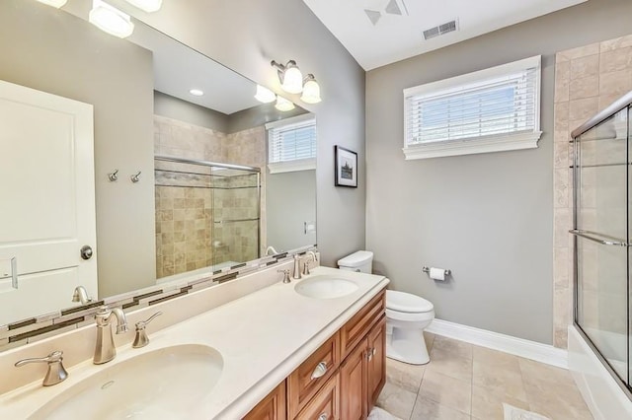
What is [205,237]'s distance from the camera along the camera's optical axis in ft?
4.00

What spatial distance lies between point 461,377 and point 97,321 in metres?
2.23

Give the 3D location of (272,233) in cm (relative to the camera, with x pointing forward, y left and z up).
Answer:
(165, 28, -15)

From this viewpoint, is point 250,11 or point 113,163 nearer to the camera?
point 113,163

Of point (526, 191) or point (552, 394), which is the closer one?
point (552, 394)

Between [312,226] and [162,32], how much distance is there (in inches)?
55.3

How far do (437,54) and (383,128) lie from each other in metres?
0.80

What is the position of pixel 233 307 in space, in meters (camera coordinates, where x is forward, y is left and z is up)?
(1.19, 0.38, -0.45)

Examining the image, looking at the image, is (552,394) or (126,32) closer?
(126,32)

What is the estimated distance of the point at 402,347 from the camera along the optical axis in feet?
6.89

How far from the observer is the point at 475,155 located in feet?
7.47

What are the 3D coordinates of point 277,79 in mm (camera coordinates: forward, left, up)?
(1657, 245, 842)

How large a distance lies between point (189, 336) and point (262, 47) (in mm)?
1551

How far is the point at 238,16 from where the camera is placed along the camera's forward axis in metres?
1.38

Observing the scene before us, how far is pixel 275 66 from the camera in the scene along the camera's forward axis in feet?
5.28

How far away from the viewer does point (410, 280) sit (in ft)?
8.55

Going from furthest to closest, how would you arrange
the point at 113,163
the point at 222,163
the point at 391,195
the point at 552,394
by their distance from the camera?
the point at 391,195, the point at 552,394, the point at 222,163, the point at 113,163

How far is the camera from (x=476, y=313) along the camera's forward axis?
7.55 ft

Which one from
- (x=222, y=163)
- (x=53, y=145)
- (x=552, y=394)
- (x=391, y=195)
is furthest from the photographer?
(x=391, y=195)

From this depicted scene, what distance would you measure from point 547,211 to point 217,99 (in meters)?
2.50

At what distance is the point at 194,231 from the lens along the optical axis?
3.84ft

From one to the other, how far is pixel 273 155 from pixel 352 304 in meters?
1.01

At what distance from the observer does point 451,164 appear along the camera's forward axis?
238 centimetres
